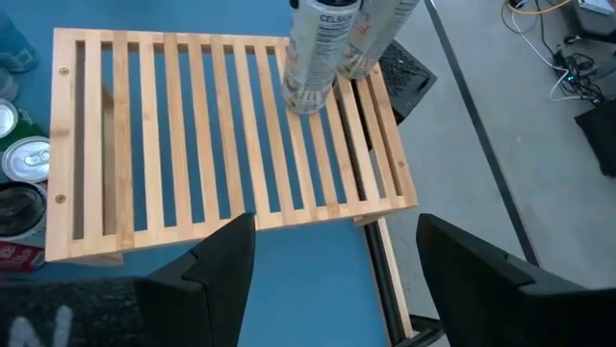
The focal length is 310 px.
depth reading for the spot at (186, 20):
1.9 ft
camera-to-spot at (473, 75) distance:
6.5 ft
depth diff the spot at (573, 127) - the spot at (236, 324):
6.6 ft
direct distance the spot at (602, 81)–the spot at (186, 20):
9.7 ft
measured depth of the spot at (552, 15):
8.0 ft
